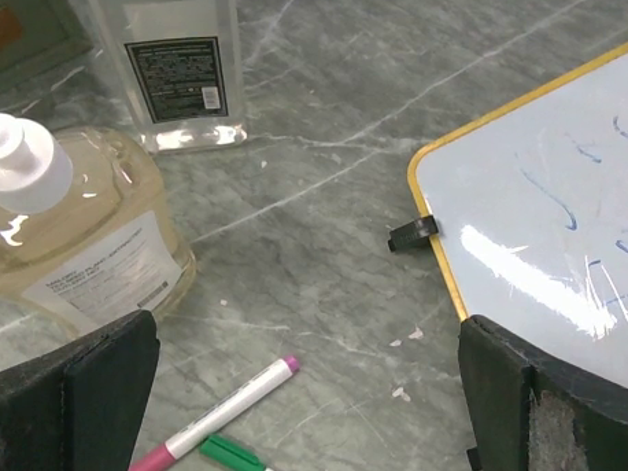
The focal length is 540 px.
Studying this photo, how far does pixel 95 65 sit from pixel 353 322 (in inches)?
11.06

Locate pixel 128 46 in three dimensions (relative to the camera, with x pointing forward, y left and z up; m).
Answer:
(0.297, 0.100, 0.102)

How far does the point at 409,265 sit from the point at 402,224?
3.2 centimetres

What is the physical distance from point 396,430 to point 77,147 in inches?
9.66

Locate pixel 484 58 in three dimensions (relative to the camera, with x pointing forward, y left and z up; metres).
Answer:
(0.456, -0.144, 0.149)

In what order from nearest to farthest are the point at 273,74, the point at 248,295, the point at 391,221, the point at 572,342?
the point at 572,342, the point at 248,295, the point at 391,221, the point at 273,74

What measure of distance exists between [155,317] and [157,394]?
0.048 metres

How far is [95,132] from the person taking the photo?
235 millimetres

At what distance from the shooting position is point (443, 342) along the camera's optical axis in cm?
36.0

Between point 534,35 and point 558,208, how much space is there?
218 mm

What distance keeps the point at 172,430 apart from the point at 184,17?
0.778ft

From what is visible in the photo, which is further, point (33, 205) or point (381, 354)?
point (381, 354)

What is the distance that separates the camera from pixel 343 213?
39.2cm

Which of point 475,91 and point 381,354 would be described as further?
point 475,91

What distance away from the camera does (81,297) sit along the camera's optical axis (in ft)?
0.845

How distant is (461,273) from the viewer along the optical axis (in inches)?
13.63

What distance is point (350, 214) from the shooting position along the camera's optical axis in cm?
39.2

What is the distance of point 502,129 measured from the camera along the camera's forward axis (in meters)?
0.349

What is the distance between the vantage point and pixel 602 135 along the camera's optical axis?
0.320m

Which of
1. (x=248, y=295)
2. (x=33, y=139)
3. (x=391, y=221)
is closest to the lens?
(x=33, y=139)

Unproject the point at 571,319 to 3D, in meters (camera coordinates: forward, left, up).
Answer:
(0.311, -0.152, -0.049)

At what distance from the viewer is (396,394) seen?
0.344 meters

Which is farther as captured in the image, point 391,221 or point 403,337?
point 391,221
